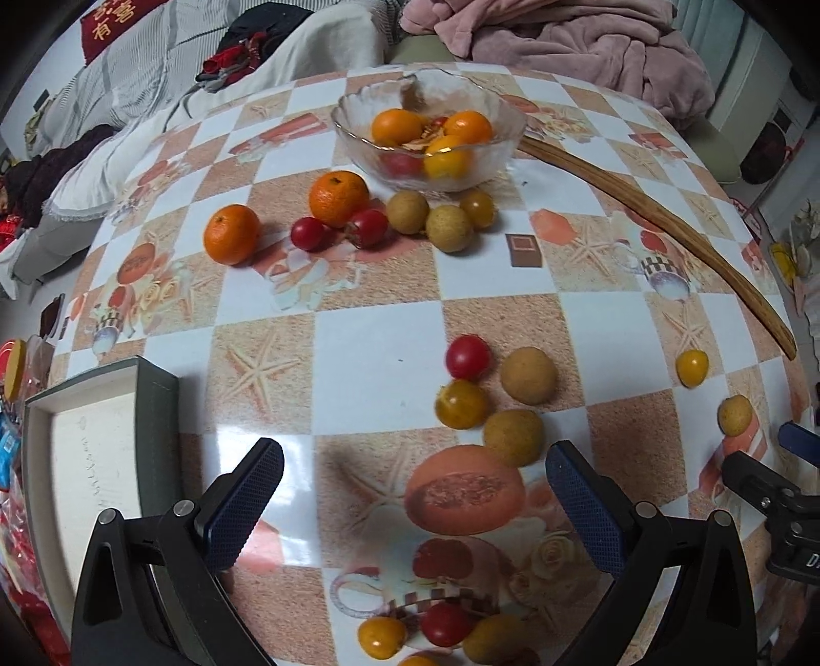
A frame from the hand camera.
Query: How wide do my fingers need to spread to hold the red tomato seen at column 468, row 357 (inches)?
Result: Roughly 0.8 inches.
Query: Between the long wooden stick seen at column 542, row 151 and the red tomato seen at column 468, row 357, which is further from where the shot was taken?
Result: The long wooden stick is the farther one.
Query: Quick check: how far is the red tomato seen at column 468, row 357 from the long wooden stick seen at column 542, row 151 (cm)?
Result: Somewhere around 19.0 centimeters.
